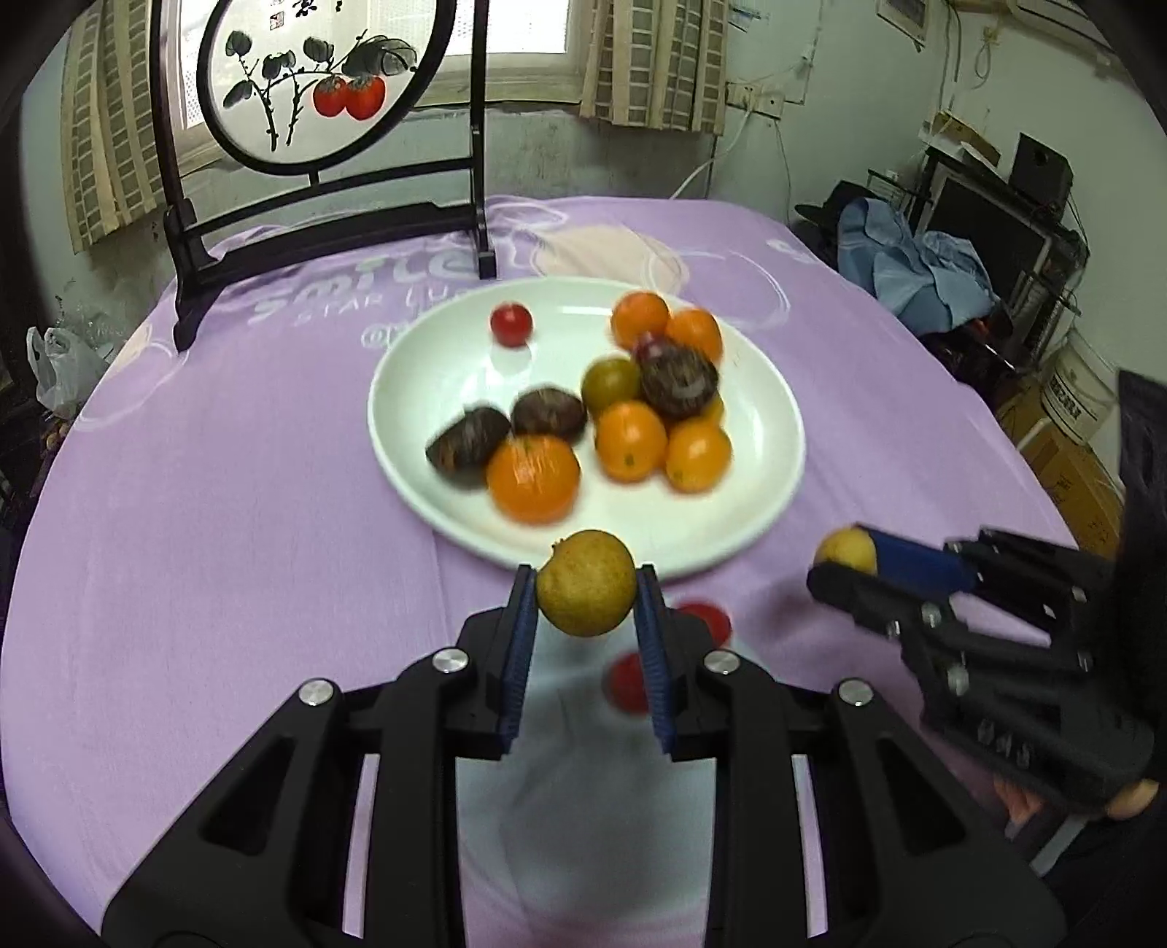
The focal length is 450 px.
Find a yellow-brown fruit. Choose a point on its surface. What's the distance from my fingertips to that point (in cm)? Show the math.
Where the fingertips would meet: at (582, 580), depth ≈ 13.1 cm
Yellow-brown fruit: at (586, 584), depth ≈ 10.7 cm
Forward = object depth - fingertip depth = 10.7 - 13.1 = -2.4 cm
Right of the fingertips ≈ 0.1 cm
Down from the fingertips ≈ -0.5 cm
Distance = √(forward² + right² + down²) = √((-2.4)² + 0.1² + (-0.5)²) = 2.5 cm
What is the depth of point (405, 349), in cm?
26.1
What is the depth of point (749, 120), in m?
0.89
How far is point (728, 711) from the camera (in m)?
0.07
